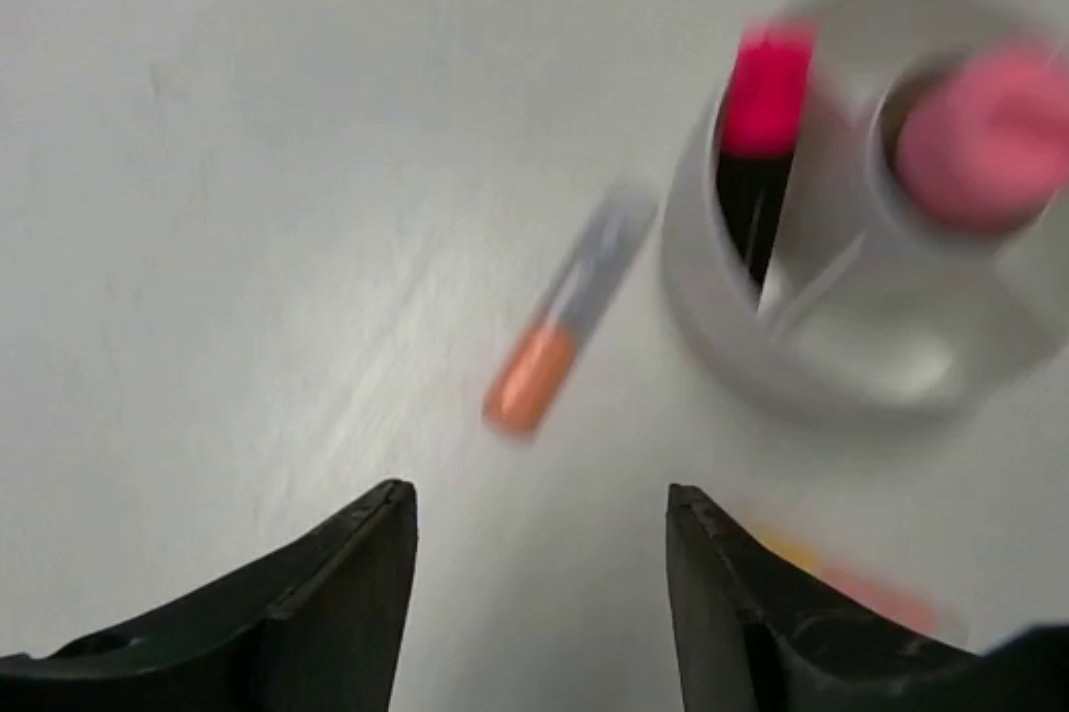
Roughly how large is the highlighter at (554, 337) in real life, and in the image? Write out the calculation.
True span ≈ 12.4 cm
Endpoints: (502, 428), (641, 188)
Span in the image = √((641 − 502)² + (428 − 188)²) = 277 px
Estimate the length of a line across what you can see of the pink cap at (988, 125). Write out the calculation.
True span ≈ 4.2 cm
Endpoints: (950, 79), (1050, 199)
Span in the image = √((1050 − 950)² + (199 − 79)²) = 156 px
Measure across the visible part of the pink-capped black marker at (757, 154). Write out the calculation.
True span ≈ 2.3 cm
Endpoints: (720, 148), (791, 161)
Span in the image = √((791 − 720)² + (161 − 148)²) = 72 px
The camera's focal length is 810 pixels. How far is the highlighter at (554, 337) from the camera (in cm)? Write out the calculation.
Distance from the camera = focal length × true span ÷ span in the image = 810 × 12.4 ÷ 277 = 36.3 cm
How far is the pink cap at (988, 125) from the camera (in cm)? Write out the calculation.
Distance from the camera = focal length × true span ÷ span in the image = 810 × 4.2 ÷ 156 = 21.8 cm
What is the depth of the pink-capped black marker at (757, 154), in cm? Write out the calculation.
Distance from the camera = focal length × true span ÷ span in the image = 810 × 2.3 ÷ 72 = 25.9 cm
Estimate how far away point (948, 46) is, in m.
0.295
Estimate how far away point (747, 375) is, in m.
0.310
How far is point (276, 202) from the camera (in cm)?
34.2
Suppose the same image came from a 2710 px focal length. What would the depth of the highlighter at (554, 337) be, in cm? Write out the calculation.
Distance from the camera = focal length × true span ÷ span in the image = 2710 × 12.4 ÷ 277 = 121.3 cm
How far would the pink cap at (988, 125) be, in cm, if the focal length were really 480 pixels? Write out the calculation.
Distance from the camera = focal length × true span ÷ span in the image = 480 × 4.2 ÷ 156 = 12.9 cm
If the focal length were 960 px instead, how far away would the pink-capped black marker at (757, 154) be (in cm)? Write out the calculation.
Distance from the camera = focal length × true span ÷ span in the image = 960 × 2.3 ÷ 72 = 30.7 cm
